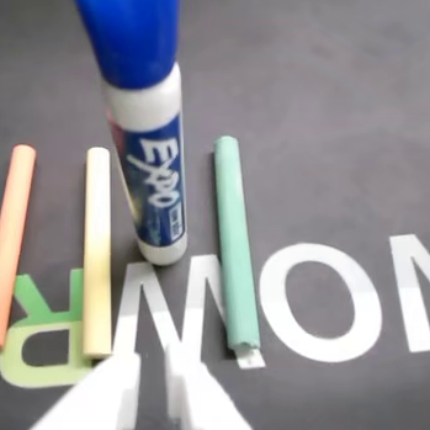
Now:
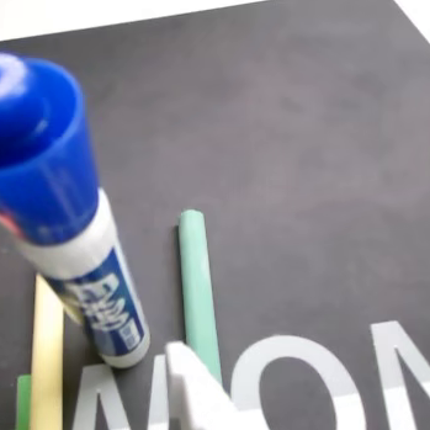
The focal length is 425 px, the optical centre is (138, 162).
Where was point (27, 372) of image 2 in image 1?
[79, 265]
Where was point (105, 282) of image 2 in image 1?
[168, 145]
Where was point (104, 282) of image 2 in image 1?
[168, 144]
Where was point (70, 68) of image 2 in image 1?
hidden
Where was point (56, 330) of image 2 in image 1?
[104, 228]
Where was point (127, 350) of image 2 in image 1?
[170, 240]
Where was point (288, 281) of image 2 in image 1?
[314, 199]
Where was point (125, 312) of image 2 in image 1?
[176, 190]
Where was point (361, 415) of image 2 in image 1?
[378, 308]
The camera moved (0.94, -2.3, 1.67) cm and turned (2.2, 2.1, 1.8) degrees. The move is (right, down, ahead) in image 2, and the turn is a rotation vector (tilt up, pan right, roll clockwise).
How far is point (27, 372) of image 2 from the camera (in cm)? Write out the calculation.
In image 1: (79, 265)
Lens distortion: small
Without the rotation = (79, 265) rotated by (-2.2, -2.1, -1.8) degrees = (66, 285)
Parallax in y = 285 - 372 = -87 px
Pixels from centre = 285 - 162 = 123 px
Depth = (focal length * move down - pixels from centre * move ahead) / parallax = (425 * (-2.3) - 123 * 1.67) / (-87) = (-977.5 - 205.41) / (-87) = -1182.91 / (-87) = 13.6 cm
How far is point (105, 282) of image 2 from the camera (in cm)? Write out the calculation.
In image 1: (168, 145)
Lens distortion: small
Without the rotation = (168, 145) rotated by (-2.2, -2.1, -1.8) degrees = (152, 161)
Parallax in y = 161 - 282 = -121 px
Pixels from centre = 161 - 162 = -1 px
Depth = (focal length * move down - pixels from centre * move ahead) / parallax = (425 * (-2.3) - (-1) * 1.67) / (-121) = (-977.5 - (-1.67)) / (-121) = -975.83 / (-121) = 8.1 cm
